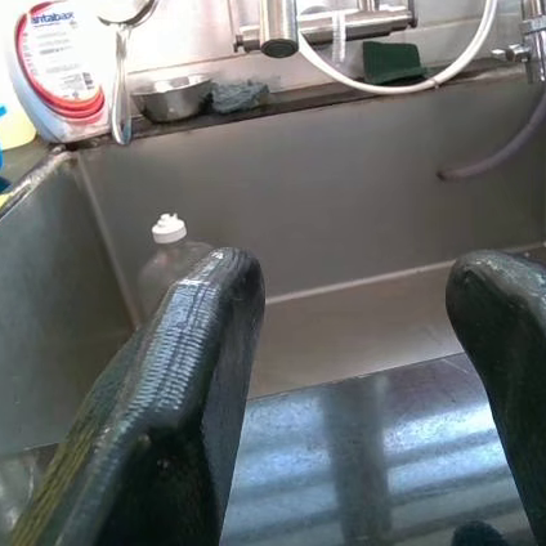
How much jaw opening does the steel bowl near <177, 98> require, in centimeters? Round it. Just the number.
7

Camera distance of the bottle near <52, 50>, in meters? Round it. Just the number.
0.47

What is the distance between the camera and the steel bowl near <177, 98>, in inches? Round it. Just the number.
20

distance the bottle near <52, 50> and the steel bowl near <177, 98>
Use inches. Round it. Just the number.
4

